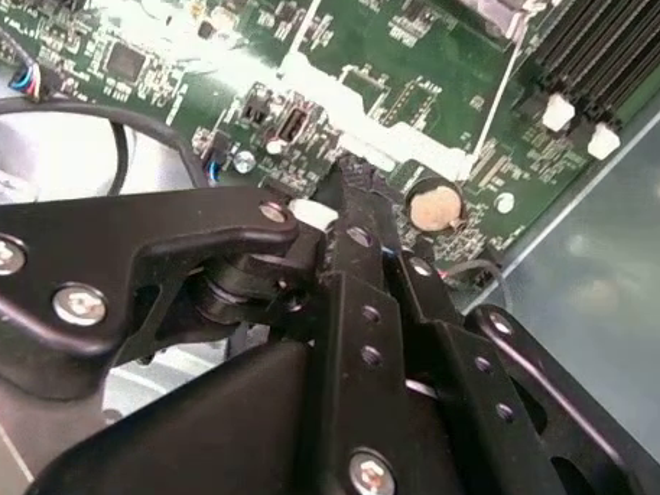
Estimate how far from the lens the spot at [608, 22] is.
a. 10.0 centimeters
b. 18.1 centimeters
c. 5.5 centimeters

b

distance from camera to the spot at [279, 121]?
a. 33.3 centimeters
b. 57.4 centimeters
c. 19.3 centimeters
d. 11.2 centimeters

c

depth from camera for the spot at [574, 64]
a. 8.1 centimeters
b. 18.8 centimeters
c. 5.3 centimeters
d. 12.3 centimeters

b

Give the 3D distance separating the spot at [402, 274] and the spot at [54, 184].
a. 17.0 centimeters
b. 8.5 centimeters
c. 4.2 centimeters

a

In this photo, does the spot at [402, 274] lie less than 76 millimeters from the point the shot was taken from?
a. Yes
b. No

b

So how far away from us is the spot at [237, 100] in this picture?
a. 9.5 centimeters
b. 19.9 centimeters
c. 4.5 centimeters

b

